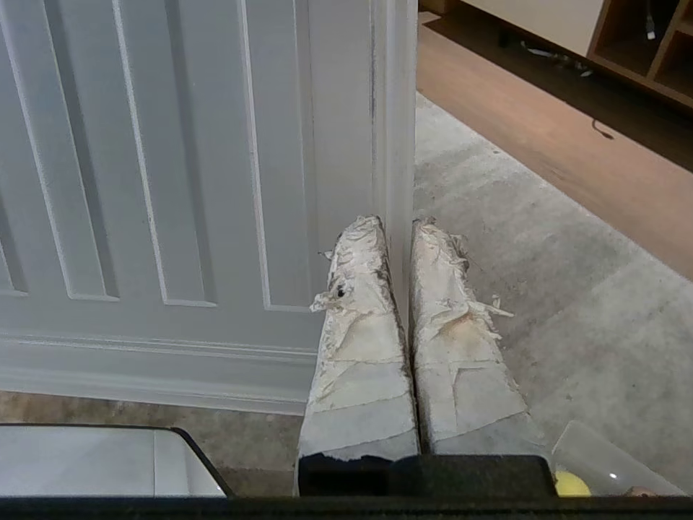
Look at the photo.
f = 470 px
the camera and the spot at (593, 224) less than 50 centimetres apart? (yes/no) no
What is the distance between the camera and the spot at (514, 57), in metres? 1.538 metres
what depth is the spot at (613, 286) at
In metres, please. 0.883 metres
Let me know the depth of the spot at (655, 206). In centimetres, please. 103.1 centimetres
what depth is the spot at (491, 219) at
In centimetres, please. 102.3 centimetres
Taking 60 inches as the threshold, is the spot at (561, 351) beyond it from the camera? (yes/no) no
